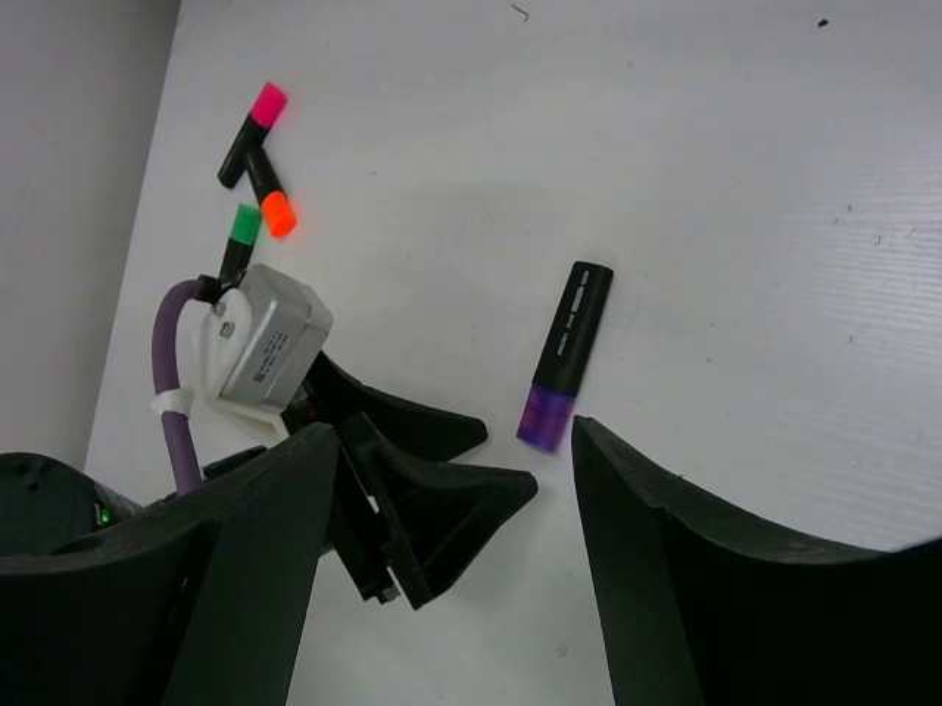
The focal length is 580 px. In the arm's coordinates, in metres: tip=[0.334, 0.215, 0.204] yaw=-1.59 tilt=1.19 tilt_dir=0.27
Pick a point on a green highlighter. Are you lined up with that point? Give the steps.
Green highlighter: pixel (246, 227)
Spot straight below the gripper: (674, 456)
Gap right in the image ≈ -0.346 m
Gap up in the image ≈ 0.212 m
Image right, in the arm's axes = (cos(yaw), sin(yaw)) = (cos(-1.59), sin(-1.59)) = (-0.019, -1.000)
Image up, in the arm's axes = (-sin(yaw), cos(yaw)) = (1.000, -0.019)
Move = gap right * image right + gap up * image up = -0.346 * (-0.019, -1.000) + 0.212 * (1.000, -0.019) = (0.219, 0.342) m
Goal = tip + move = (0.334, 0.215) + (0.219, 0.342) = (0.553, 0.557) m
Length of the move = sqrt(0.219^2 + 0.342^2) = 0.406 m
Lined up (within 0.02 m)? 0.406 >= 0.02, so no
